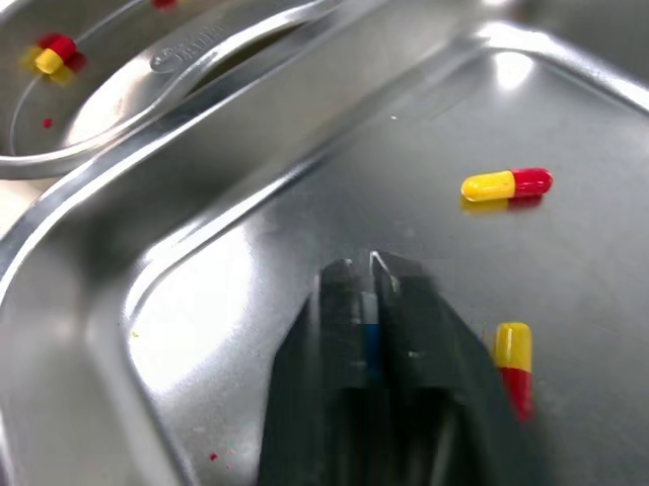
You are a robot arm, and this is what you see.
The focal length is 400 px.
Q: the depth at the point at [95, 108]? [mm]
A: About 165 mm from the camera.
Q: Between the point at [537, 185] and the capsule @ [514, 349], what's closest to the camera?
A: I'd say the capsule @ [514, 349].
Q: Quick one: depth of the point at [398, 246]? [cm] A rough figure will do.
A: Depth: 11 cm.
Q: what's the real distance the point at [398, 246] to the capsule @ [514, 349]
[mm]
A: I'd say 39 mm.
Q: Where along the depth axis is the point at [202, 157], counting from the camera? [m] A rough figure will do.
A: It's roughly 0.12 m from the lens.
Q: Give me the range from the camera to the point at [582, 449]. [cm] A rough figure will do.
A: About 8 cm.
